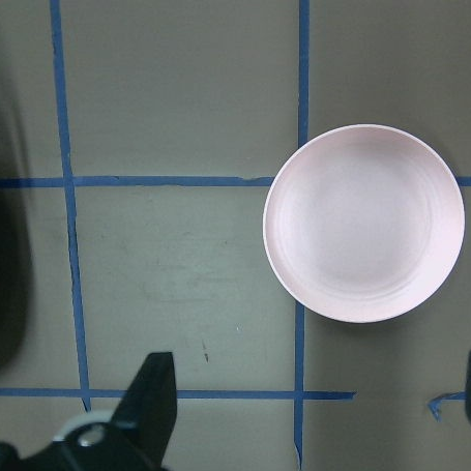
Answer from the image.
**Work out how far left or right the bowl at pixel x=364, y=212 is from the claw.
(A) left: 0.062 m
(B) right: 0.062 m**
B

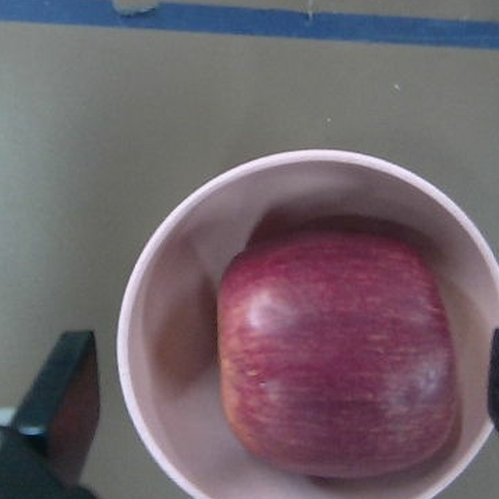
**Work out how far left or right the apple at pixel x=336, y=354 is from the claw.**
Right: 0.014 m

